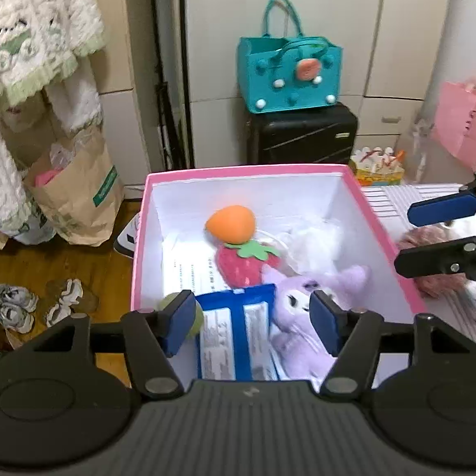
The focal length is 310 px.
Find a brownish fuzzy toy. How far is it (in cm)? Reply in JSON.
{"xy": [441, 285], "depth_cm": 29.9}
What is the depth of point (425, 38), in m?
0.914
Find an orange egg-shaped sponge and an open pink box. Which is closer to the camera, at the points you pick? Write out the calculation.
Orange egg-shaped sponge: at (231, 224), depth ≈ 30.8 cm
Open pink box: at (382, 234), depth ≈ 24.7 cm
Depths: 24.7 < 30.8
Closer to the camera: open pink box
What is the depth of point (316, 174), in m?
0.308
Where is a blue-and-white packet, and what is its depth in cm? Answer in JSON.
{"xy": [234, 333], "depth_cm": 26.8}
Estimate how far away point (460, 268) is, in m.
0.132
